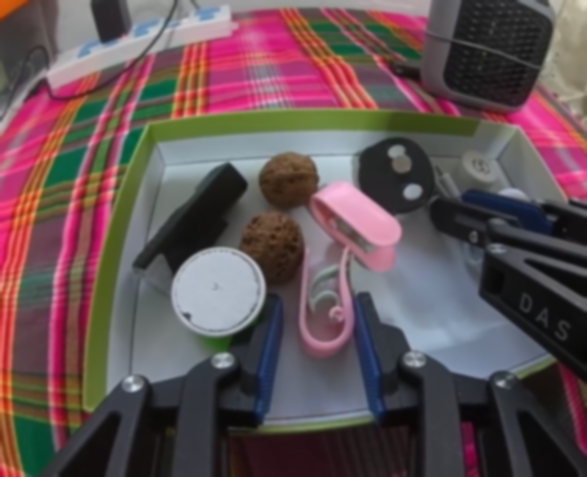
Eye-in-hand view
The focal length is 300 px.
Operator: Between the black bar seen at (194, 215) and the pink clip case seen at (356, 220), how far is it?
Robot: 70 millimetres.
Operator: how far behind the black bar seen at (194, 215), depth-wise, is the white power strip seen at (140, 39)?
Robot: 135 millimetres.
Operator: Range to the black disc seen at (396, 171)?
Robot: 146 millimetres.
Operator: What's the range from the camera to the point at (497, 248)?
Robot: 84 millimetres.
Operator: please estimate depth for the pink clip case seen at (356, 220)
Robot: 128 millimetres.
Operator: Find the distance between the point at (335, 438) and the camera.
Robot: 103 millimetres.
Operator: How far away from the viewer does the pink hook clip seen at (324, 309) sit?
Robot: 120 millimetres.
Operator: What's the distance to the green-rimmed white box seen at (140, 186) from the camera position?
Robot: 141 millimetres.
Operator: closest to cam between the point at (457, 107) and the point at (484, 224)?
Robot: The point at (484, 224).
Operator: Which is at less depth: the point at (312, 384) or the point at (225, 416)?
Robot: The point at (225, 416).
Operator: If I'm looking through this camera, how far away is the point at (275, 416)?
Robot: 108 millimetres.
